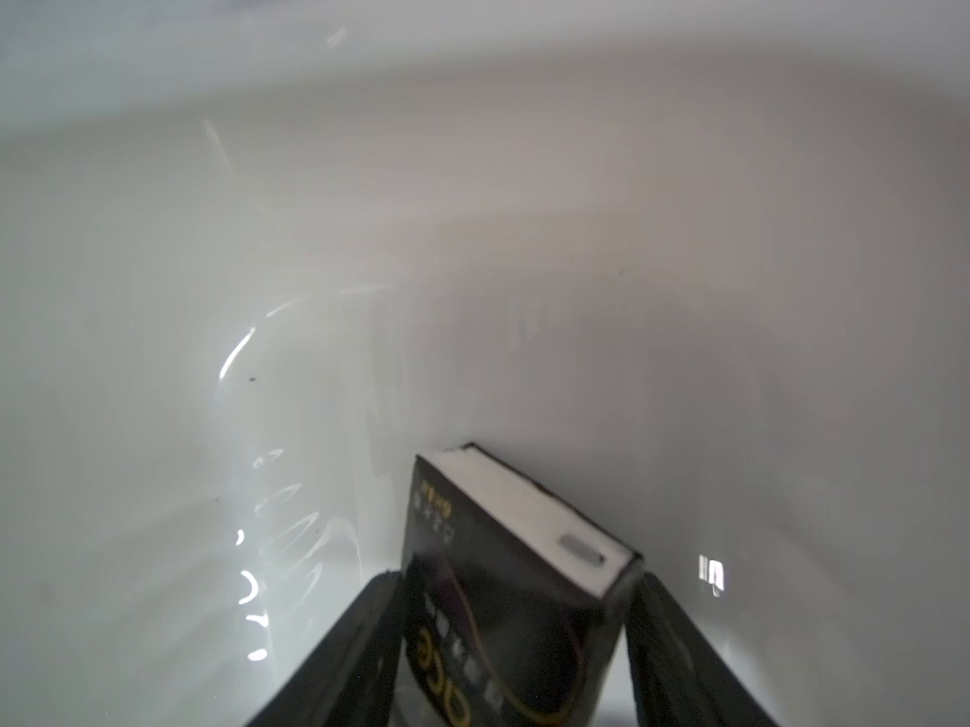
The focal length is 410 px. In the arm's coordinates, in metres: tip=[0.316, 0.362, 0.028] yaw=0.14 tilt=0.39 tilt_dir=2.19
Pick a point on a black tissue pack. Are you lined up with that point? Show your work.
Black tissue pack: pixel (485, 529)
Where the gripper would land: (520, 596)
Offset right in the image ≈ -0.004 m
Offset up in the image ≈ 0.024 m
Image right, in the arm's axes = (cos(yaw), sin(yaw)) = (cos(0.14), sin(0.14)) = (0.990, 0.140)
Image up, in the arm's axes = (-sin(yaw), cos(yaw)) = (-0.140, 0.990)
Move = offset right × image right + offset up × image up = -0.004 × (0.990, 0.140) + 0.024 × (-0.140, 0.990) = (-0.007, 0.023) m
Goal = tip + move = (0.316, 0.362) + (-0.007, 0.023) = (0.309, 0.385) m
Length of the move = √((-0.007)² + 0.023²) = 0.024 m
Lined up (within 0.02 m)? 0.024 ≥ 0.02, so no
